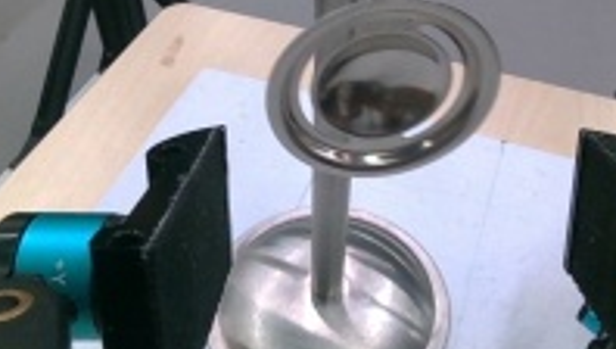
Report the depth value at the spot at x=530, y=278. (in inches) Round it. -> I'd estimate 17 in.
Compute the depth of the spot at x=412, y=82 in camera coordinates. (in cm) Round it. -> It's 21 cm away.
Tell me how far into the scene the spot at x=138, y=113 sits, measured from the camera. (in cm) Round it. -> Looks like 56 cm.
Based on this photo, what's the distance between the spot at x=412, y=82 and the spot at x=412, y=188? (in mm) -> Straight line: 279 mm.
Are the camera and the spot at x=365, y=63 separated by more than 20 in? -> No
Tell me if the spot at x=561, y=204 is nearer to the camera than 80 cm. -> Yes
